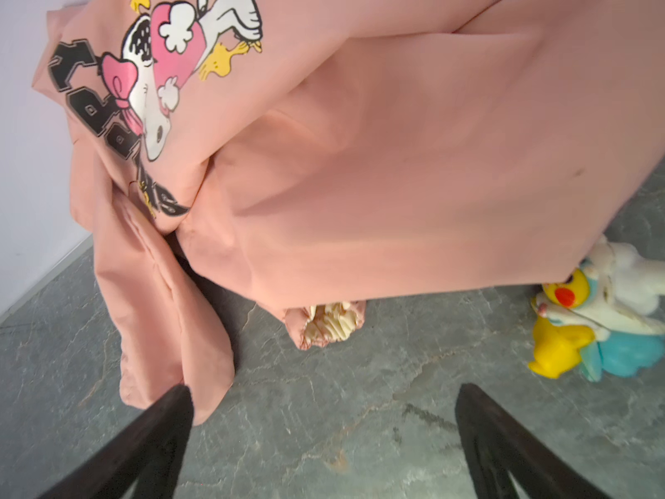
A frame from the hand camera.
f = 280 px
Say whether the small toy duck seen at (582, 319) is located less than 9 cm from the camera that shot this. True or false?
False.
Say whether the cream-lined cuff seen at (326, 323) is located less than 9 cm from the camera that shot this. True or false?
False.
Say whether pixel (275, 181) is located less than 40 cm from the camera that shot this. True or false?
True.
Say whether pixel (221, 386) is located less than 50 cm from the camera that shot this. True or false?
True.
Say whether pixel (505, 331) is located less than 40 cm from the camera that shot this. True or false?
True.
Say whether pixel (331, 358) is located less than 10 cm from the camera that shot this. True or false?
False.
